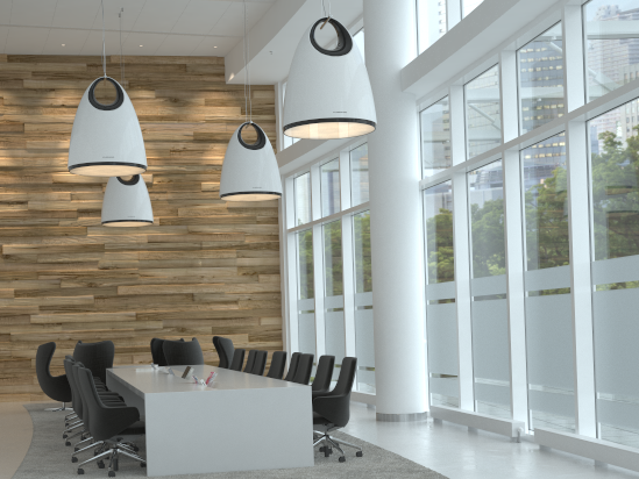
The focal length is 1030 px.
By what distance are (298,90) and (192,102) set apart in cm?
1153

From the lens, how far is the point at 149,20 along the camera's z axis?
59.8 ft

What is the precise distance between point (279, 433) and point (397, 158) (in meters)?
5.43

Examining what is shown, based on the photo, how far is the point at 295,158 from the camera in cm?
1878

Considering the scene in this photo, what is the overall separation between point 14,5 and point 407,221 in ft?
26.0

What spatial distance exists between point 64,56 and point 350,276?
740 cm

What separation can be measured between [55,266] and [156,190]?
248cm

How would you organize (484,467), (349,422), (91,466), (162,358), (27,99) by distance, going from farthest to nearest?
(27,99) > (162,358) > (349,422) > (91,466) > (484,467)

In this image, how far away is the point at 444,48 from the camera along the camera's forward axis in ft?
40.0

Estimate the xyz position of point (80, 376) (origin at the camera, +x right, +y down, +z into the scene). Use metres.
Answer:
(-2.13, 1.22, 9.04)

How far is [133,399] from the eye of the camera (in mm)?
15173

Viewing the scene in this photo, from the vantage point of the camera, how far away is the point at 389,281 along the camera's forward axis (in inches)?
531

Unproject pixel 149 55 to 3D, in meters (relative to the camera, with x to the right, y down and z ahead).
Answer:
(-3.35, -3.62, 20.48)

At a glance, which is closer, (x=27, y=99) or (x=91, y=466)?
(x=91, y=466)

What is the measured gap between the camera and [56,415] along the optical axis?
15.6 meters

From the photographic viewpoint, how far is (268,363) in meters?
20.5

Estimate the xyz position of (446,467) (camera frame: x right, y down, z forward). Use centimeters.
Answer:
(111, 200, 899)

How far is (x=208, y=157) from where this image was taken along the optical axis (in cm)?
2059

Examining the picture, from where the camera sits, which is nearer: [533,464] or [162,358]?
[533,464]

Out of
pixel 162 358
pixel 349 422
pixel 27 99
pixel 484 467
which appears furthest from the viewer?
pixel 27 99

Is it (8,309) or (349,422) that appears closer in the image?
(349,422)

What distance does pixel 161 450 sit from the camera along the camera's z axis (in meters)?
8.85

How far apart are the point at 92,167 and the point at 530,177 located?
472 cm
